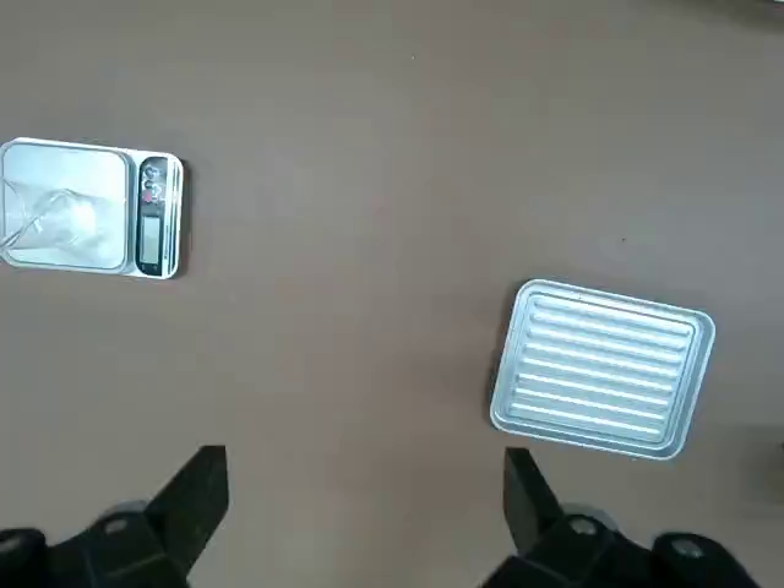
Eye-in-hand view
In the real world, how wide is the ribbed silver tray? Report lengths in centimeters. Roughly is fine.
26 centimetres
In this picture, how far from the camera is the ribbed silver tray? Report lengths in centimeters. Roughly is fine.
61 centimetres
